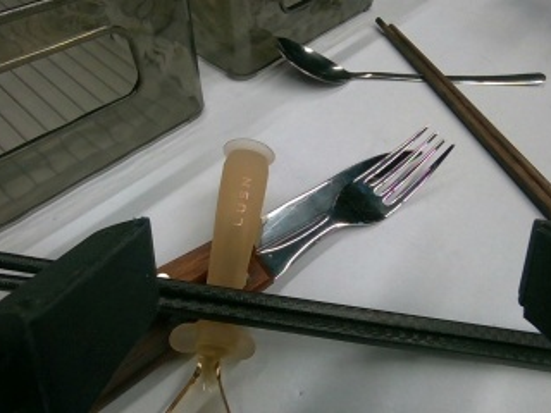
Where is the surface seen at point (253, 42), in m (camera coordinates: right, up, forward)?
(-0.012, 0.095, 0.216)

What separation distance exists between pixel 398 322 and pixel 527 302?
5.2 centimetres

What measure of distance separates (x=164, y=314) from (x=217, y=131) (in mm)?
109

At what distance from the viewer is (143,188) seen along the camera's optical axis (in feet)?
0.588

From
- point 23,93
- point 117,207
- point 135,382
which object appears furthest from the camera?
point 23,93

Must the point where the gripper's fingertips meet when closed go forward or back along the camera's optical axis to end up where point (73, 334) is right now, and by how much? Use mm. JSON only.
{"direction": "back", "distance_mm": 51}

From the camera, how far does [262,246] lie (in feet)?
0.511

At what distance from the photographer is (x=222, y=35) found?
0.694ft

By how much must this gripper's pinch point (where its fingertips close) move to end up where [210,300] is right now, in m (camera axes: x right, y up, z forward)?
(-0.039, -0.023, 0.012)

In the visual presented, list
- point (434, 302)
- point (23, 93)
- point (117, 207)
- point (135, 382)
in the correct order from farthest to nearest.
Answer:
point (23, 93)
point (117, 207)
point (434, 302)
point (135, 382)

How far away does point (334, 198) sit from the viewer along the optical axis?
173mm

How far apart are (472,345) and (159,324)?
0.109 metres

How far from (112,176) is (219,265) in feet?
0.277

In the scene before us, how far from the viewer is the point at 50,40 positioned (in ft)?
0.437

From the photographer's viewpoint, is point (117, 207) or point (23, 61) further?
point (117, 207)

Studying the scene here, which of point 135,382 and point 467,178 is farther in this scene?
point 467,178

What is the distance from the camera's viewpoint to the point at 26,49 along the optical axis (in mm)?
129

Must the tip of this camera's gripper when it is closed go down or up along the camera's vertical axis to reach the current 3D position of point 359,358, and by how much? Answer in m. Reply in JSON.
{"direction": "down", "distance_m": 0.048}

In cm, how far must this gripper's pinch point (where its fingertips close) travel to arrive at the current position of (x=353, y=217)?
5.7

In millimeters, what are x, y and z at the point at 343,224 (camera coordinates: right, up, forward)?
(30, -8, 165)

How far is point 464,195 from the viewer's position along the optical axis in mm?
181

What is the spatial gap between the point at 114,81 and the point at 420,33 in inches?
8.55

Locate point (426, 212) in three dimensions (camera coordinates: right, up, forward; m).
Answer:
(0.072, -0.003, 0.174)

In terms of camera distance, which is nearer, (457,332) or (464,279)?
(457,332)

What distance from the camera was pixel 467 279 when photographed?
0.153 meters

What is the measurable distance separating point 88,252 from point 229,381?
0.261ft

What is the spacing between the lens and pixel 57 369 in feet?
0.193
